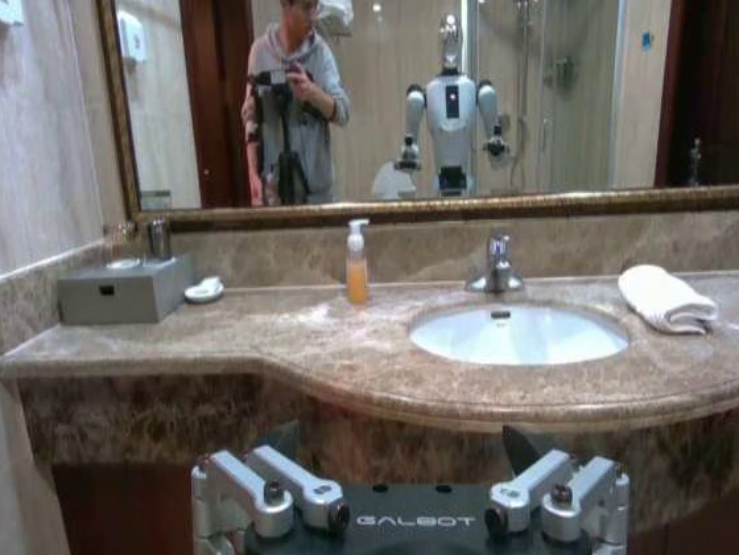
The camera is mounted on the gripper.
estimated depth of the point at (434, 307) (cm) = 103
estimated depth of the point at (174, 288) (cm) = 111
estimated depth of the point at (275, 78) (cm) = 203
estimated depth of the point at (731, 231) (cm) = 107
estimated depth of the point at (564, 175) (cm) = 317
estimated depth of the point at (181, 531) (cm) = 105
